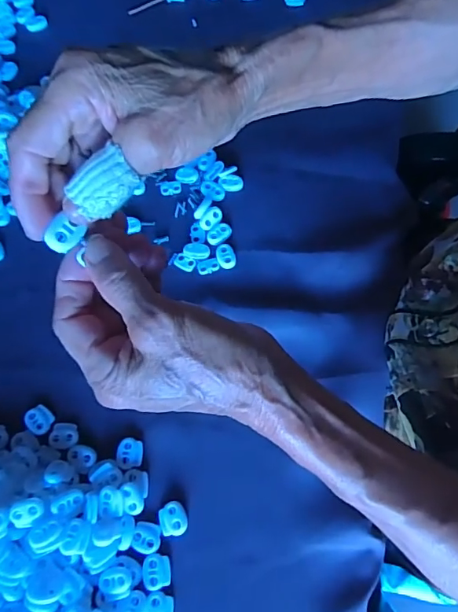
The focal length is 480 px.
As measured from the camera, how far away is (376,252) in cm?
38.8

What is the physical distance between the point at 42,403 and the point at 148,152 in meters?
0.253

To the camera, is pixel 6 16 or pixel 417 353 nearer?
pixel 417 353

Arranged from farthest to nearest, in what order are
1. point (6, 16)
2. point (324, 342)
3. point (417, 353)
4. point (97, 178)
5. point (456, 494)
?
point (6, 16) → point (324, 342) → point (417, 353) → point (456, 494) → point (97, 178)

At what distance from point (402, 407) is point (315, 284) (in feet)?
0.389

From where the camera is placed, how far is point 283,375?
0.230 metres

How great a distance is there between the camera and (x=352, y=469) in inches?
8.97

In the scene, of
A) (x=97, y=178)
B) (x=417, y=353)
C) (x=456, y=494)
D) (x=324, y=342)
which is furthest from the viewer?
(x=324, y=342)

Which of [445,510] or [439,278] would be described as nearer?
[445,510]

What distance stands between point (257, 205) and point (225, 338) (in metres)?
0.234

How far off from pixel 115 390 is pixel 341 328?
205mm

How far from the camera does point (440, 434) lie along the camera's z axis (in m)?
0.309

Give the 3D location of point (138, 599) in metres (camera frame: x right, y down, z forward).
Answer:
(-0.059, 0.194, 0.325)

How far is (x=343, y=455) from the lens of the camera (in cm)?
22.9

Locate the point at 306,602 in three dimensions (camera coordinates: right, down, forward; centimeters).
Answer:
(5.2, 19.6, 31.6)

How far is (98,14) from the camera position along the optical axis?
1.746ft

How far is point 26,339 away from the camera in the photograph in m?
0.409

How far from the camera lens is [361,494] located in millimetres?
230

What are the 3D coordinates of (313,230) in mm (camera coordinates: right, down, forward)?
(74, -65, 410)

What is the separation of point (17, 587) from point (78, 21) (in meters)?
0.534

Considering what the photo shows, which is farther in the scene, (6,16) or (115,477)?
(6,16)

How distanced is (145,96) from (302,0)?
39.4 cm

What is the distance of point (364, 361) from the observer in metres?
0.357
